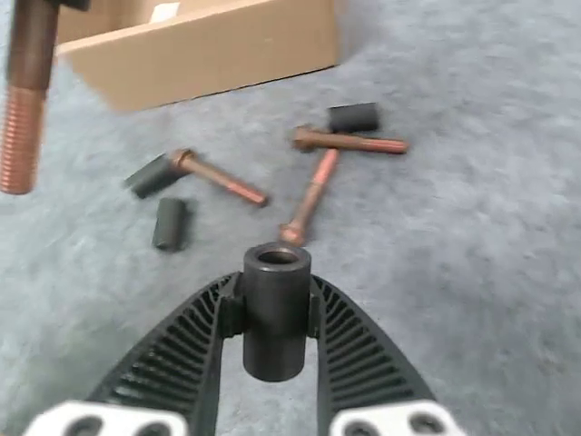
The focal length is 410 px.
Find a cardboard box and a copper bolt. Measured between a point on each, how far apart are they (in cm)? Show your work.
Cardboard box: pixel (219, 45), depth ~ 28.0 cm
Copper bolt: pixel (307, 138), depth ~ 27.6 cm
Difference in the image plane ~ 8.7 cm
Depth difference = 28.0 - 27.6 = 0.4 cm
Total distance = sqrt(difference in the image plane**2 + depth difference**2) = sqrt(8.7**2 + 0.4**2) = 8.7 cm
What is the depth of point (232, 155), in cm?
29.6
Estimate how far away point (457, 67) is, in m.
0.295
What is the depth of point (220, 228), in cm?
27.2
